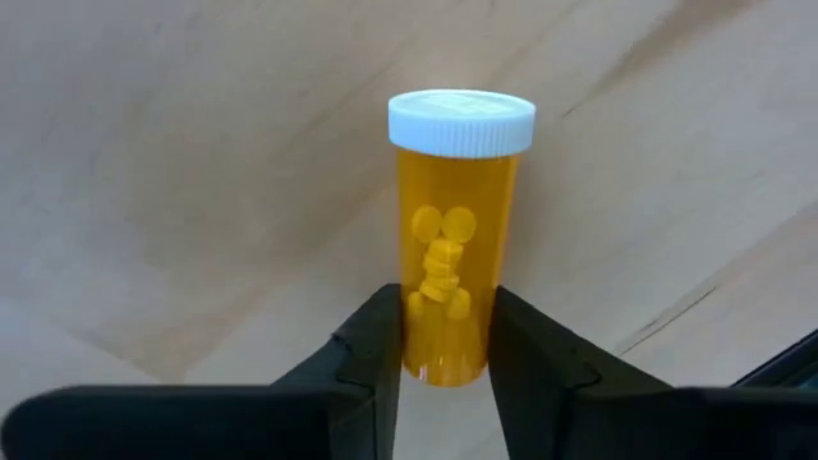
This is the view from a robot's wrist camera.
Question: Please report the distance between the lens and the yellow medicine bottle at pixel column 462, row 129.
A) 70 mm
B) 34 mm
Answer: A

